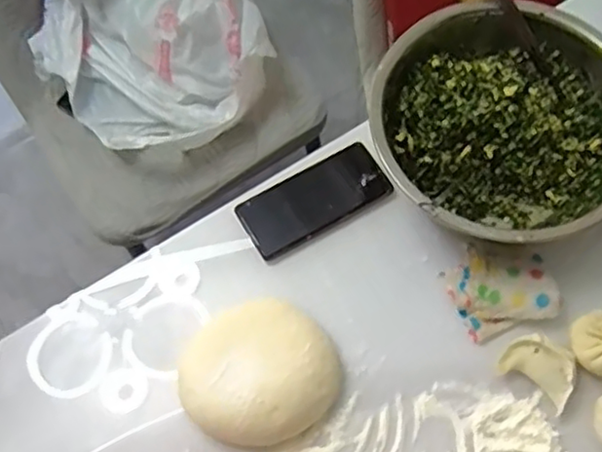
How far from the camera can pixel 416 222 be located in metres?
0.696

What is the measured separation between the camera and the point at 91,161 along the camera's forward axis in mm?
1120

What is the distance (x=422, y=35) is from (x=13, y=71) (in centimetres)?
76.2

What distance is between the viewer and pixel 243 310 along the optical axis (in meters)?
0.613

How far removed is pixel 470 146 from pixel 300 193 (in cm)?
18.7

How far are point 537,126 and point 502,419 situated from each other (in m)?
0.299

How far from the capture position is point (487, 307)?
639mm

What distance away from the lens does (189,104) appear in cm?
110.0

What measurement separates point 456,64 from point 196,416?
0.445 m

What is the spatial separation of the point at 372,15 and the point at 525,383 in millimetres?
675

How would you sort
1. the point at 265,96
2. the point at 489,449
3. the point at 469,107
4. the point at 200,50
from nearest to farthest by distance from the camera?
1. the point at 489,449
2. the point at 469,107
3. the point at 200,50
4. the point at 265,96

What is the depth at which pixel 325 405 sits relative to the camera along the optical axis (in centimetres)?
59.9

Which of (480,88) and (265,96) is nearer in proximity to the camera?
(480,88)

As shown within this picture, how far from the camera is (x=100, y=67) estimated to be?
3.673 ft

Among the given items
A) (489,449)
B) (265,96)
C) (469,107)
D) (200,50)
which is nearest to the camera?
(489,449)

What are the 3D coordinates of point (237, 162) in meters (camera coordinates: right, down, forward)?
(-0.104, -0.102, 1.108)

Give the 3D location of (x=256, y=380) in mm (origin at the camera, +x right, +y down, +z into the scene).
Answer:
(-39, 140, 577)

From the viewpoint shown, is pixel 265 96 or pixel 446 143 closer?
pixel 446 143

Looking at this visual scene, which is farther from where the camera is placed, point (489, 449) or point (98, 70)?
point (98, 70)

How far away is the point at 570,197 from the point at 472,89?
159 mm

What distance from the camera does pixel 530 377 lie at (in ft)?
1.990

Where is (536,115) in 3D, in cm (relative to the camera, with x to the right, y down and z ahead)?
(24.2, -11.2, 66.6)

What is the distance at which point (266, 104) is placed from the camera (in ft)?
3.856
